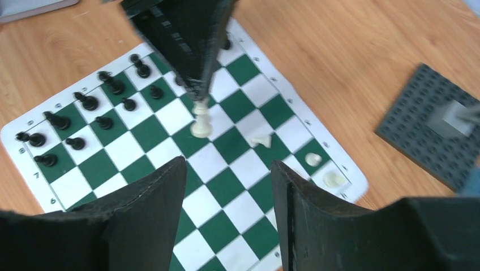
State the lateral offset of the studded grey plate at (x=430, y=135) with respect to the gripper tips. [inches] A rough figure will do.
10 right
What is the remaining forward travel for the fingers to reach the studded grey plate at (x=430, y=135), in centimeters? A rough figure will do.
12
